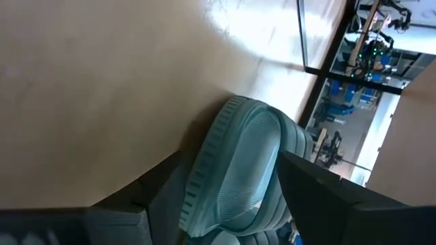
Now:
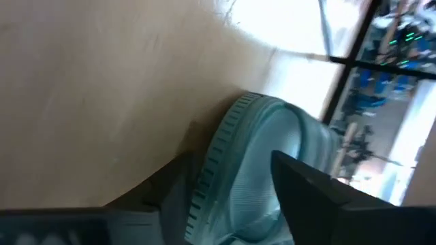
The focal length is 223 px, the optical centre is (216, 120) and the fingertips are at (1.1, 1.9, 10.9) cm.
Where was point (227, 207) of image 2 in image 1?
[216, 200]
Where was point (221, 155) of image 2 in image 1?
[215, 150]
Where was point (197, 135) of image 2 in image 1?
[194, 132]
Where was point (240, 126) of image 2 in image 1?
[231, 125]
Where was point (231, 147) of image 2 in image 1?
[223, 143]
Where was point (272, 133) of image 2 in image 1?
[257, 133]
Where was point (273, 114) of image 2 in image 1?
[258, 116]
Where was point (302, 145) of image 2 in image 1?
[281, 146]
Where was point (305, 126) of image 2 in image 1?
[285, 128]
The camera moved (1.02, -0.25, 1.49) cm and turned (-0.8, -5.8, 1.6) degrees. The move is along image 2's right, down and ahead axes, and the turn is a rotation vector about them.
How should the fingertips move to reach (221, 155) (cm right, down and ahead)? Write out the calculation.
Same point in image 1: (215, 150)
Lens distortion: small
With the camera's turn undone = (215, 150) rotated by (0.8, 5.8, -1.6) degrees = (238, 147)
Shift in x = 238 - 221 = 17 px
Pixels from centre = 238 - 216 = 22 px
Depth = (focal length * move right - pixels from centre * move ahead) / shift = (223 * 1.02 - 22 * 1.49) / 17 = (227.46 - 32.78) / 17 = 194.68 / 17 = 11.5 cm
Right of the camera = (x - centre x) * depth / focal length = (221 - 216) * 11.5 / 223 = 0.3 cm
Down from the camera = (y - centre y) * depth / focal length = (155 - 120) * 11.5 / 223 = 1.8 cm
Offset = (right, down, depth) - fingertips = (0.3, 1.8, 11.5) - (1.1, 1.9, 10.9) = (-0.8, -0.1, 0.6) cm
Between the fingers? yes
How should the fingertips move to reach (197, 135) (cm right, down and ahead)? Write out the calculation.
Same point in image 1: (194, 132)
Lens distortion: small
With the camera's turn undone = (194, 132) rotated by (0.8, 5.8, -1.6) degrees = (217, 129)
Shift in x = 217 - 197 = 20 px
Pixels from centre = 217 - 216 = 1 px
Depth = (focal length * move right - pixels from centre * move ahead) / shift = (223 * 1.02 - 1 * 1.49) / 20 = (227.46 - 1.49) / 20 = 225.97 / 20 = 11.3 cm
Right of the camera = (x - centre x) * depth / focal length = (197 - 216) * 11.3 / 223 = -1.0 cm
Down from the camera = (y - centre y) * depth / focal length = (135 - 120) * 11.3 / 223 = 0.8 cm
Offset = (right, down, depth) - fingertips = (-1.0, 0.8, 11.3) - (1.1, 1.9, 10.9) = (-2.1, -1.1, 0.4) cm
Between the fingers? maybe
